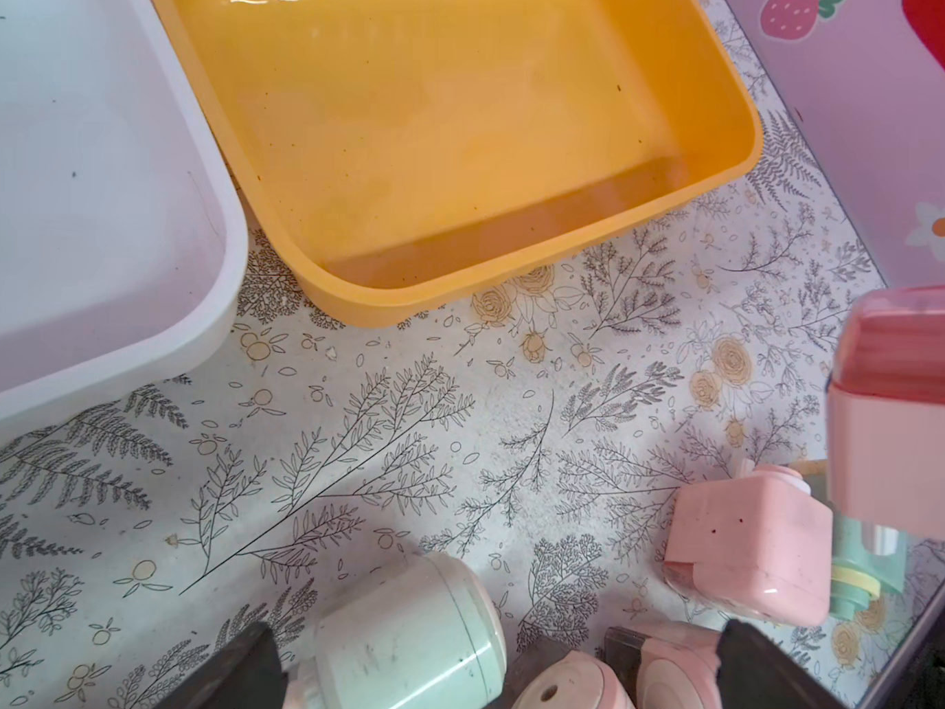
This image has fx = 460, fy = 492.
**Question:** If the gripper and the pink sharpener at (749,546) were listed in the camera's left-to-right order, would the pink sharpener come last?
**Answer:** Yes

**Question:** Taking x to grow rightward, would the offset dx = x_object - x_centre for the pink sharpener be negative or positive?
**Answer:** Positive

